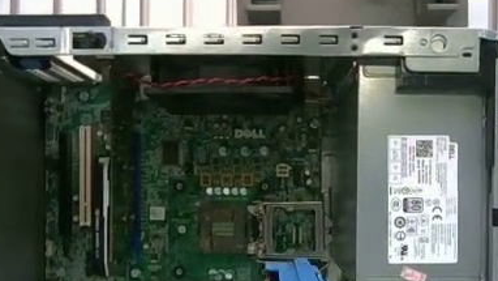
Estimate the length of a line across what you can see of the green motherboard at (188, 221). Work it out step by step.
Physical size ~ 24.3 cm
Edges: (48, 220), (324, 222)
Size in the image = sqrt((324 - 48)**2 + (222 - 220)**2) = 276 px
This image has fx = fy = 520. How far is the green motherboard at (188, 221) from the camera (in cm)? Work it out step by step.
Distance from the camera = focal length * physical size / size in the image = 520 * 24.3 / 276 = 45.8 cm
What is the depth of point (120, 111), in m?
0.402
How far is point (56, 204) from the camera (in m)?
0.456
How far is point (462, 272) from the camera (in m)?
0.315
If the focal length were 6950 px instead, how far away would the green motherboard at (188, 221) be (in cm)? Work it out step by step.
Distance from the camera = focal length * physical size / size in the image = 6950 * 24.3 / 276 = 611.9 cm
